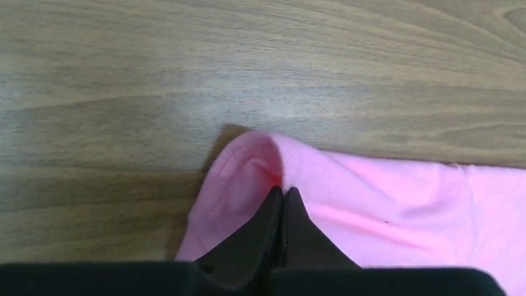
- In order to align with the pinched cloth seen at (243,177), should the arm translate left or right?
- left
